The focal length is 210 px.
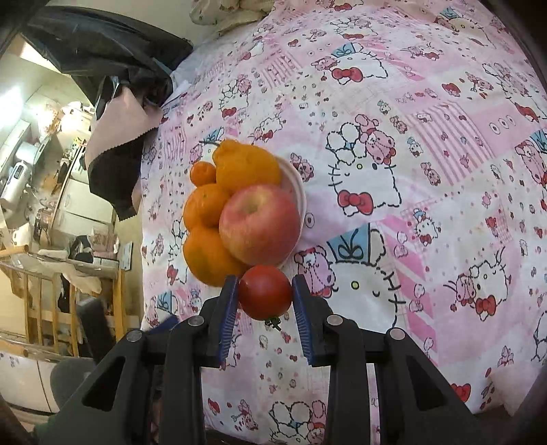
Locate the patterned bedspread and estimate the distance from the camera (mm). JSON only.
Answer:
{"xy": [427, 171], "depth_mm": 173}

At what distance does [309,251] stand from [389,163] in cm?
14.1

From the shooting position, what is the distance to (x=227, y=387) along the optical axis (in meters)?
0.233

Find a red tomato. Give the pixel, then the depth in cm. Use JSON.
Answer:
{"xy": [265, 292], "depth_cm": 10.6}

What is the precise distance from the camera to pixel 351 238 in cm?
21.2

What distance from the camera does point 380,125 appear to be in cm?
21.6

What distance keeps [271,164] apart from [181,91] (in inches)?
27.03

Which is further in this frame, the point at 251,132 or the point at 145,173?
the point at 145,173

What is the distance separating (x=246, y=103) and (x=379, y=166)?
312 millimetres

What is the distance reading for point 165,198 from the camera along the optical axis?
1.471ft

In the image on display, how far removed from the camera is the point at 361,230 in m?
0.207

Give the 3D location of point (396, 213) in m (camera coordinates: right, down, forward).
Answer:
(0.137, -0.014, 0.189)

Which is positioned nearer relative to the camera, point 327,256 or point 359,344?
point 359,344

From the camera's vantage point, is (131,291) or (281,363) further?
(131,291)

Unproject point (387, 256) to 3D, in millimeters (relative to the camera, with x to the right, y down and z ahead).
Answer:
(121, 29, 183)

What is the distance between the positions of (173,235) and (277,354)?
301 millimetres

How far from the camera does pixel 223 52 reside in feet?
2.005

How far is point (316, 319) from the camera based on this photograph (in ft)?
0.261

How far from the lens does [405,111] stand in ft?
0.629

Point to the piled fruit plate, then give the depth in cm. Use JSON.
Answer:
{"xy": [297, 187], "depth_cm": 25.6}
